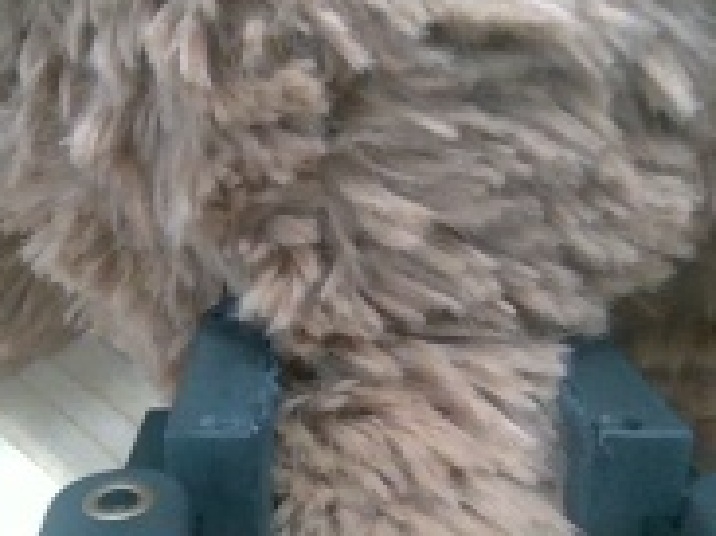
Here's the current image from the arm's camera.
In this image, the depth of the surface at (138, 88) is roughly 78 millimetres.
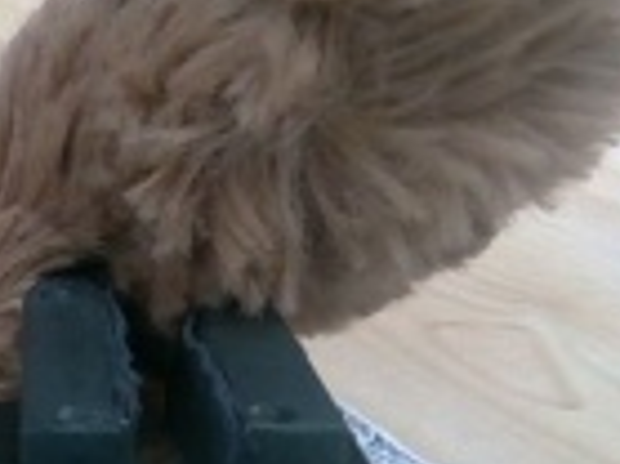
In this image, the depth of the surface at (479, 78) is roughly 94 millimetres.
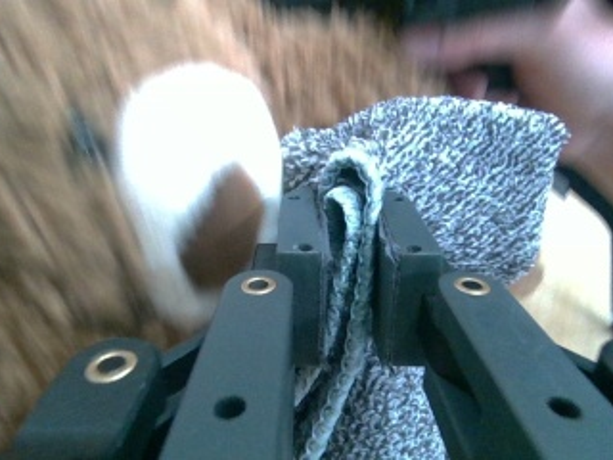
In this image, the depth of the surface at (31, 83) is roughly 206 millimetres.
